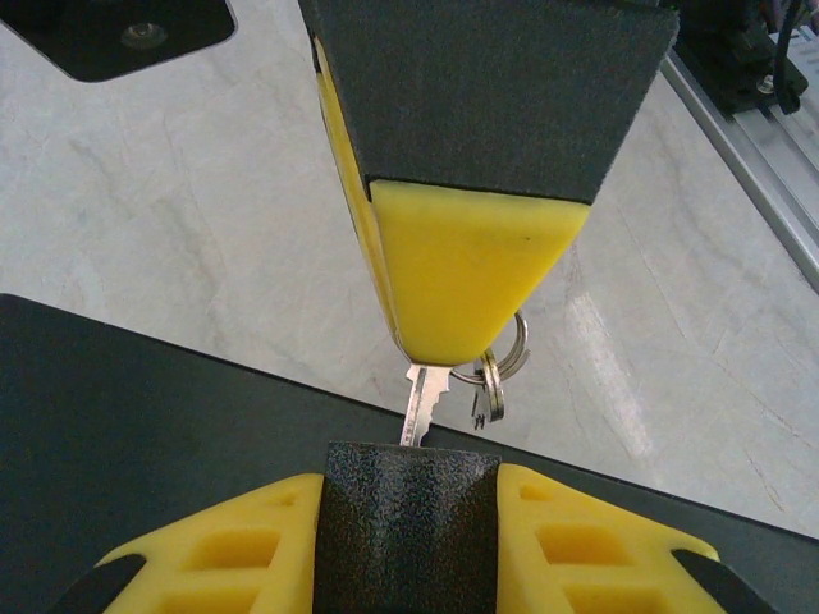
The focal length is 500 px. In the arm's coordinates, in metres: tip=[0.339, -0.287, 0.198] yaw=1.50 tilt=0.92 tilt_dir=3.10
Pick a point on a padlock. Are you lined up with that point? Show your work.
Padlock: pixel (407, 539)
Where the gripper would land if lowered vertically: (406, 498)
Gap right in the picture ≈ 0.000 m
Gap up in the picture ≈ -0.007 m
Picture right, in the arm's axes = (cos(yaw), sin(yaw)) = (cos(1.50), sin(1.50)) = (0.071, 0.997)
Picture up, in the arm's axes = (-sin(yaw), cos(yaw)) = (-0.997, 0.071)
Move = gap right × picture right + gap up × picture up = 0.000 × (0.071, 0.997) + (-0.007) × (-0.997, 0.071) = (0.007, 0.000) m
New position = tip + move = (0.339, -0.287) + (0.007, 0.000) = (0.346, -0.287) m
Distance to move = √(0.007² + 0.000²) = 0.007 m
Lined up (within 0.02 m)? 0.007 < 0.02, so yes
